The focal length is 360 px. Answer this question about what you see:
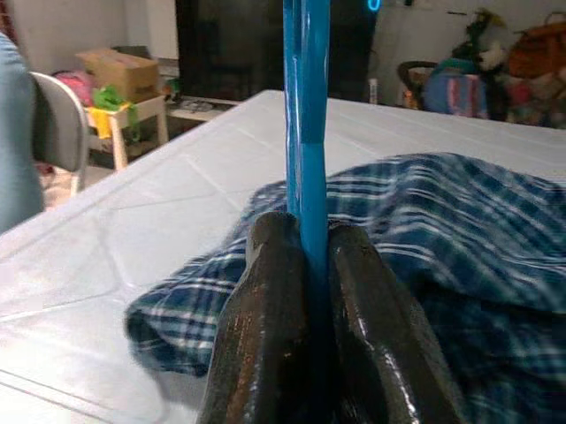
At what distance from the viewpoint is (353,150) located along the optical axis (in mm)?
522

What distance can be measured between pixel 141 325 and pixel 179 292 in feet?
0.09

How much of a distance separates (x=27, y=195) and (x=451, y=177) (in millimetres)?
818

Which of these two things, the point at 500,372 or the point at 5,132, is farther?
the point at 5,132

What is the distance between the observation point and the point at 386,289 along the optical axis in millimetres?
65

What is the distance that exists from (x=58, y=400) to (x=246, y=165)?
1.035 feet

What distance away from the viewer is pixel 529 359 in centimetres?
14.2

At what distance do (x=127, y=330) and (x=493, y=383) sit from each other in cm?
16.4

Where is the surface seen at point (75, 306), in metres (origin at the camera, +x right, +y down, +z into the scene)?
(-0.131, 0.060, 0.223)

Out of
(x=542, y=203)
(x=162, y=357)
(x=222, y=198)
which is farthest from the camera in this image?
(x=222, y=198)

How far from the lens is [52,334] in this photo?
0.666 feet

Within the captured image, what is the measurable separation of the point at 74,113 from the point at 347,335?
867 millimetres

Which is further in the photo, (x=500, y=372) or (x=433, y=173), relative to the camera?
(x=433, y=173)

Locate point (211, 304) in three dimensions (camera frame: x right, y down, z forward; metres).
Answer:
(-0.034, 0.043, 0.165)

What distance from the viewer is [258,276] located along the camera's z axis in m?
0.07

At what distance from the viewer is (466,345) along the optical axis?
14.3cm

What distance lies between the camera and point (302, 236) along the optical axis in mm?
81

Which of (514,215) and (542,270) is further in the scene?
(514,215)

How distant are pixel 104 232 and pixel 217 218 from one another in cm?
9.4

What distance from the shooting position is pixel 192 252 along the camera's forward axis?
282 mm

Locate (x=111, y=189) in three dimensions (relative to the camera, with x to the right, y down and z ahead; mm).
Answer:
(-177, -22, 365)

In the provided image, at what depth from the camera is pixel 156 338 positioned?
6.87 inches

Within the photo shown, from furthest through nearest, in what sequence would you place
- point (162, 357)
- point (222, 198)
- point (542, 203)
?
point (222, 198) > point (542, 203) > point (162, 357)
